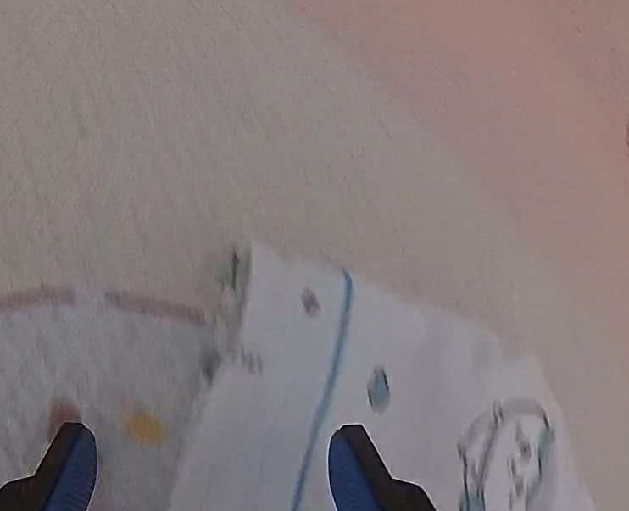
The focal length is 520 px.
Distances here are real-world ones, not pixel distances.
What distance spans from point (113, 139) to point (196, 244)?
0.134 ft

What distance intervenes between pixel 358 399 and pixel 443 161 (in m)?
0.112

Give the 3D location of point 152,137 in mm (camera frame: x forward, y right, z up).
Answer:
(153, -49, 37)

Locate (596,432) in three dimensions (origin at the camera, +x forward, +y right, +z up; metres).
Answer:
(0.244, 0.158, -0.090)

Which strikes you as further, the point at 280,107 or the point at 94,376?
the point at 280,107

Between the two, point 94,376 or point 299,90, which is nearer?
point 94,376

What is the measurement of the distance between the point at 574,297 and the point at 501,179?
76mm

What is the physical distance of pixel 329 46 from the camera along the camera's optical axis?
8.03 inches

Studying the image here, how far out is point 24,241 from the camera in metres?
0.126

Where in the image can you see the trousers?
[317,484]

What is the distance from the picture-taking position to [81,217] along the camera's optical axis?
0.136 m

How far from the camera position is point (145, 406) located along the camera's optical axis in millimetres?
133

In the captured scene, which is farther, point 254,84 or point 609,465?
point 609,465

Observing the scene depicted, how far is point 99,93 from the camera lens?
0.147 m

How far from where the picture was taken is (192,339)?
0.145 m

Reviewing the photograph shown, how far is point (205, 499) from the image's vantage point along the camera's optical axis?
0.132m

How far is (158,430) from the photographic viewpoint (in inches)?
5.24

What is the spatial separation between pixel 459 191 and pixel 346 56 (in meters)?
0.074
